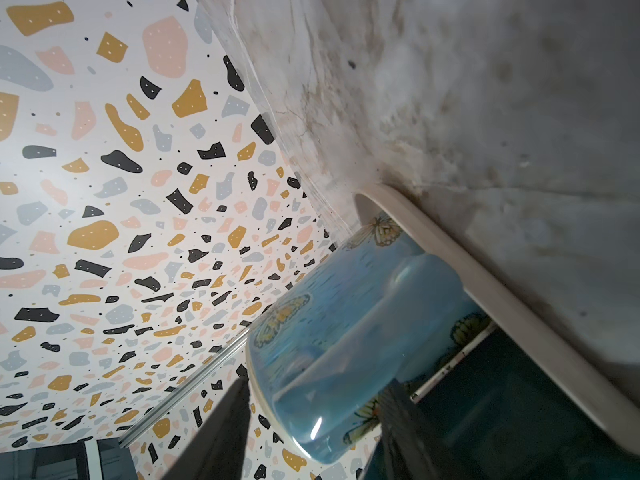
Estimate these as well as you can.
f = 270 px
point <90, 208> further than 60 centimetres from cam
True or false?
false
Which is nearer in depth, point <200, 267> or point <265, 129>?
point <265, 129>
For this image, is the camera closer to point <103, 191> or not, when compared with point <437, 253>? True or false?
false
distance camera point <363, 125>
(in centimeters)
roughly 13.3 centimetres
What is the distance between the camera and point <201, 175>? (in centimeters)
roughly 46.8 centimetres
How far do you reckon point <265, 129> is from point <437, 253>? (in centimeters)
roughly 43.3 centimetres
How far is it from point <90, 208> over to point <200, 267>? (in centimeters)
roughly 24.8 centimetres
